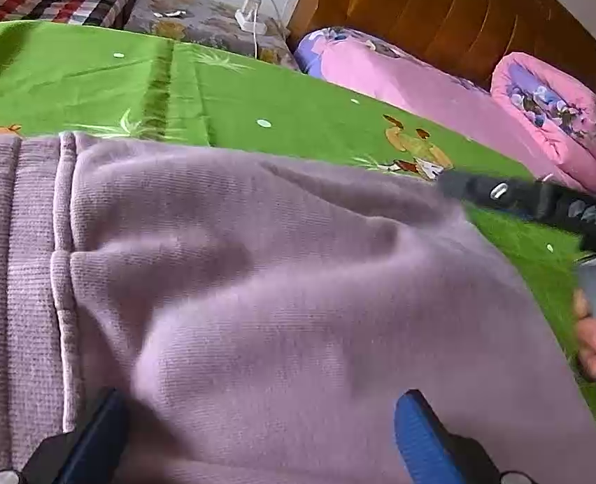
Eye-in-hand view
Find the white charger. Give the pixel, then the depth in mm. 247,17, 1224 millimetres
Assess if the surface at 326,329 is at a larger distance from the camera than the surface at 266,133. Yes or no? No
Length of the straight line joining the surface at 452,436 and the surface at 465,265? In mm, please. 138
